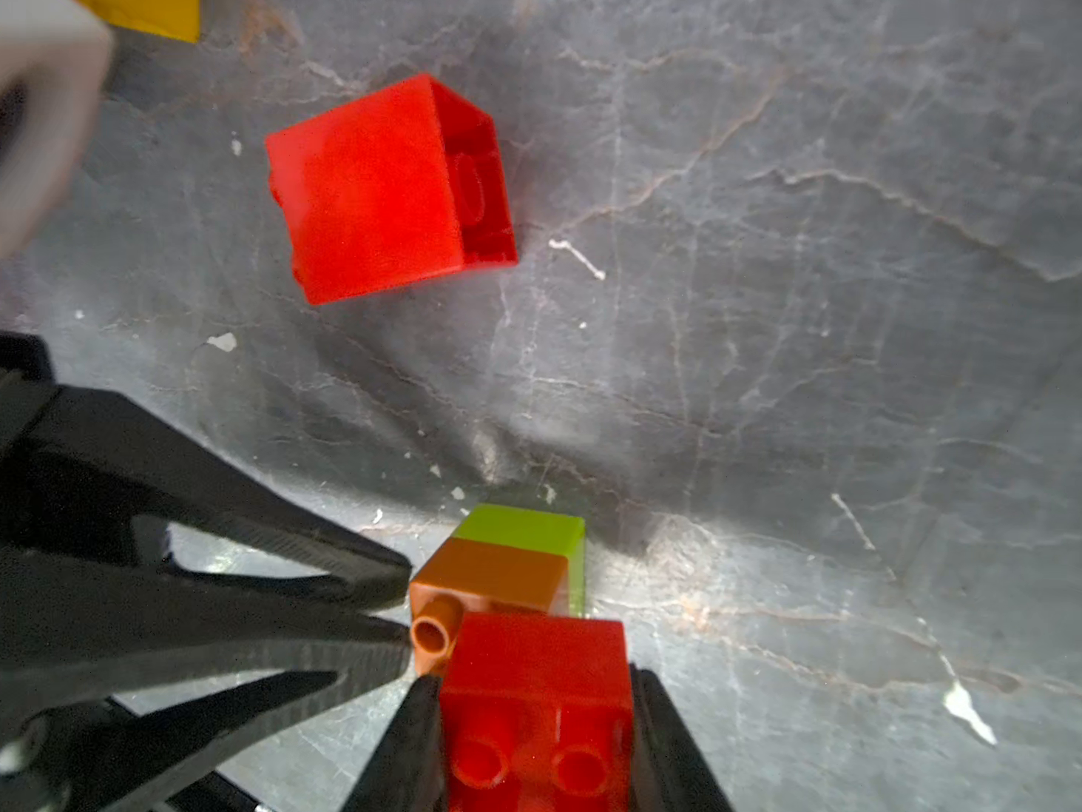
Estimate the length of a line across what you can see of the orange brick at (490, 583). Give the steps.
Physical size ≈ 3.4 cm
Endpoints: (413, 618), (556, 554)
Size in pixels = √((556 - 413)² + (618 - 554)²) = 157 px
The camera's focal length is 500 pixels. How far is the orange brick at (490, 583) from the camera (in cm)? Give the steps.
Depth = focal length · physical size / size in pixels = 500 · 3.4 / 157 = 10.8 cm
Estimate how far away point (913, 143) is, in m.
0.093
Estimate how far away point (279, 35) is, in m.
0.126
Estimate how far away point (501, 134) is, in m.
0.115
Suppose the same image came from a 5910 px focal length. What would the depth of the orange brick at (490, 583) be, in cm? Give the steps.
Depth = focal length · physical size / size in pixels = 5910 · 3.4 / 157 = 128.0 cm
